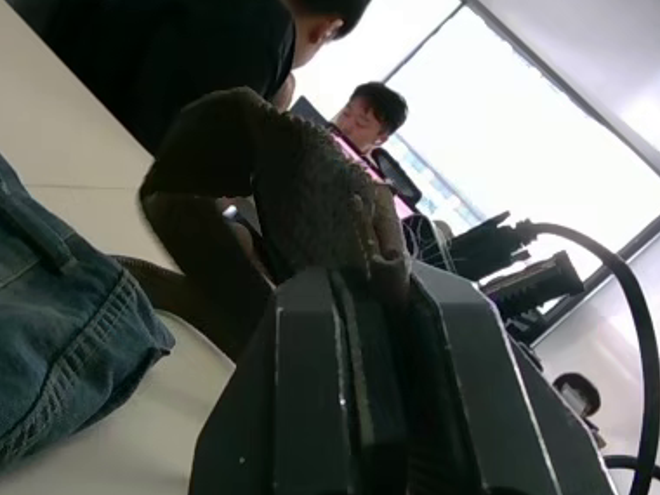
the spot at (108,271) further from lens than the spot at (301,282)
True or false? True
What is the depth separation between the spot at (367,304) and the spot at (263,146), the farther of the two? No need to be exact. 4 cm
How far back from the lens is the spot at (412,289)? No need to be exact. 8 cm
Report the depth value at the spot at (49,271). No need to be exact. 34 cm
